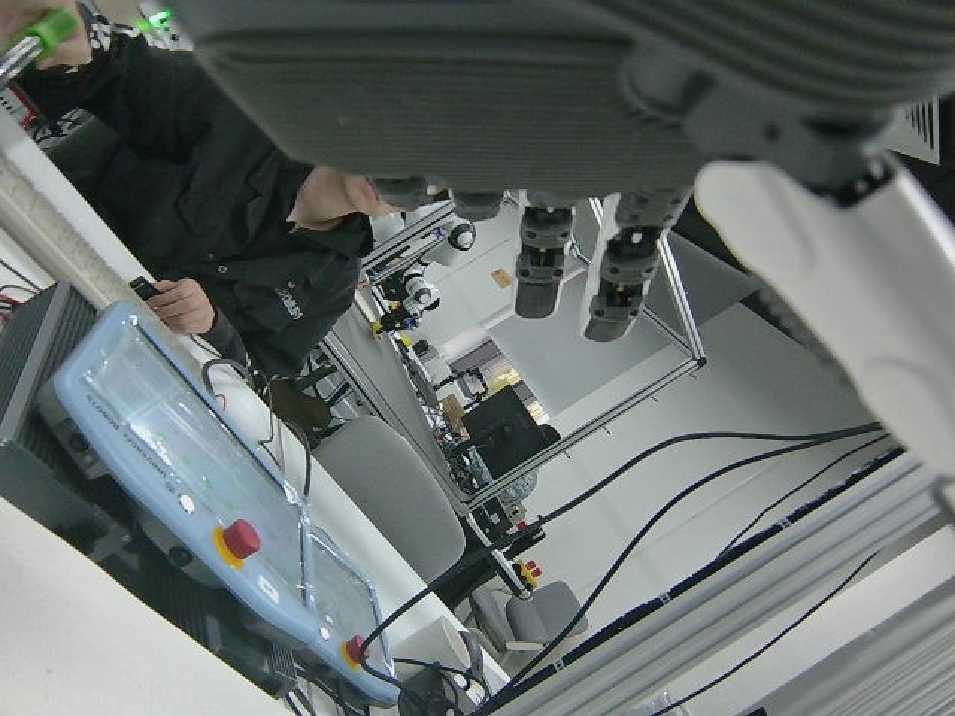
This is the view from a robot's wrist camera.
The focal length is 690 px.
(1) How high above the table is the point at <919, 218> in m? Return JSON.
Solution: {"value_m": 0.313}
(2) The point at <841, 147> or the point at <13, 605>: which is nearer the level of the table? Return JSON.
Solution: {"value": "point at <13, 605>"}
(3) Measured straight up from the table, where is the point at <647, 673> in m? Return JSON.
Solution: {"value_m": 0.232}
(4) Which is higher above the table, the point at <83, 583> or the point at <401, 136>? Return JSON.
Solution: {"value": "point at <401, 136>"}
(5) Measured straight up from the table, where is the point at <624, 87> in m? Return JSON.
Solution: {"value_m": 0.295}
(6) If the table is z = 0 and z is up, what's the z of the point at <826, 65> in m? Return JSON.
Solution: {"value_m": 0.307}
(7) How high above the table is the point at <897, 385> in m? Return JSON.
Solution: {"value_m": 0.305}
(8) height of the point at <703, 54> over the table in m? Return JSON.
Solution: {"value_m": 0.299}
